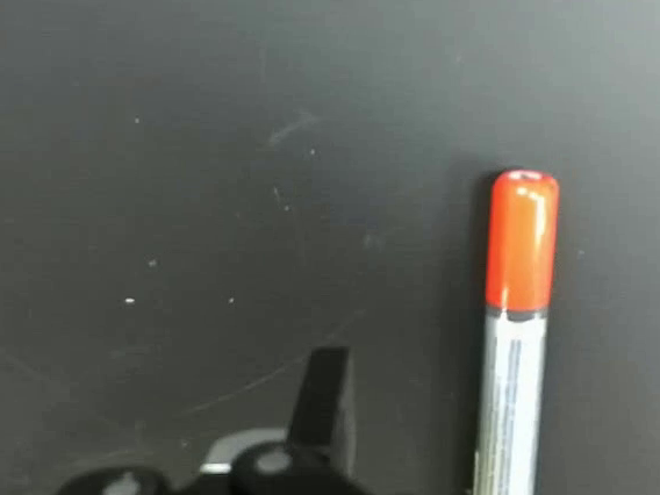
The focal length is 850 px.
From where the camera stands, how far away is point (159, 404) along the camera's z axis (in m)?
0.26

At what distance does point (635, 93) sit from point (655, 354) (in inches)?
3.20

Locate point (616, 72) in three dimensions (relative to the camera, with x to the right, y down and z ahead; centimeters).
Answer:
(7.9, -4.8, 22.9)

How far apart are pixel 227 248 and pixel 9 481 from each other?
10.1 centimetres

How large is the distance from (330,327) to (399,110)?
66 millimetres

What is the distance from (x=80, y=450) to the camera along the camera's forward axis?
0.871 feet

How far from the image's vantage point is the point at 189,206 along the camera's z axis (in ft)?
0.80

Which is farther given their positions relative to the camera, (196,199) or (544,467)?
(544,467)

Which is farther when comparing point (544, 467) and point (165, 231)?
point (544, 467)

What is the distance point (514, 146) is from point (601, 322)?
0.201ft

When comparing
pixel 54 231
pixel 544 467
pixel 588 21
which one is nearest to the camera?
pixel 588 21

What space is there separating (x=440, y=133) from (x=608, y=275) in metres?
0.07

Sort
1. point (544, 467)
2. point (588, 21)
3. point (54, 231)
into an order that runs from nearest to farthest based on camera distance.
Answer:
1. point (588, 21)
2. point (54, 231)
3. point (544, 467)

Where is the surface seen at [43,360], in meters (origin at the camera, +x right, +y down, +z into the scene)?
(-0.082, 0.033, 0.257)

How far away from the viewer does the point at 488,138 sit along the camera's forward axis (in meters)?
0.23

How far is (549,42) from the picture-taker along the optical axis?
226 millimetres

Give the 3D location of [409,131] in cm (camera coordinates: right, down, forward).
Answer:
(2.2, -3.2, 23.5)

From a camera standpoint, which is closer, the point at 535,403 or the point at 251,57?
the point at 251,57

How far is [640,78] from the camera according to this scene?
22.9 cm

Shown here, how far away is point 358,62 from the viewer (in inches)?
9.04

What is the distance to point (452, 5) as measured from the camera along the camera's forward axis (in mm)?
224

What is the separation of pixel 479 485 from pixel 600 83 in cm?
13.0

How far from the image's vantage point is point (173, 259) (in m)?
0.25
